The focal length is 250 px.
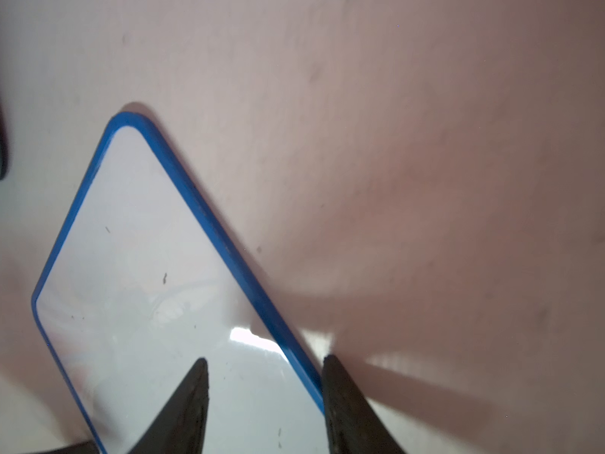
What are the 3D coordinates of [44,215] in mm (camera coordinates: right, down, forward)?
(-181, -8, 155)

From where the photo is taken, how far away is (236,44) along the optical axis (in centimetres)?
8.5

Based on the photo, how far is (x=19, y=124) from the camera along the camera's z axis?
14.5cm

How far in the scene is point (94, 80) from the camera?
0.111 m

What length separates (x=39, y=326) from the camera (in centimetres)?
19.6

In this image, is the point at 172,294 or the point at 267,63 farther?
the point at 172,294

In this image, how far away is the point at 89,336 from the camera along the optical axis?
6.45 inches

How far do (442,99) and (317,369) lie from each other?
0.096m

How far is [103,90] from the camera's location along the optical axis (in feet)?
0.363

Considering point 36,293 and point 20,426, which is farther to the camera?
point 20,426

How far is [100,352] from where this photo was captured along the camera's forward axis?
0.533ft

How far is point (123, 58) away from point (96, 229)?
88 millimetres

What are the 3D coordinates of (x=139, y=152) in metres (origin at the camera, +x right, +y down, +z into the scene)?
(-0.077, -0.032, 0.110)

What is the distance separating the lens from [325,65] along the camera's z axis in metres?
0.078

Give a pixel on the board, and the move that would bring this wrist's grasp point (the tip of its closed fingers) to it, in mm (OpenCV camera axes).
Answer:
(152, 294), offset (-69, -16, 33)

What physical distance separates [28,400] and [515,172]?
44.8cm

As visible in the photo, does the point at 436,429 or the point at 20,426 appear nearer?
the point at 436,429

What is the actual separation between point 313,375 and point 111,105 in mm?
146
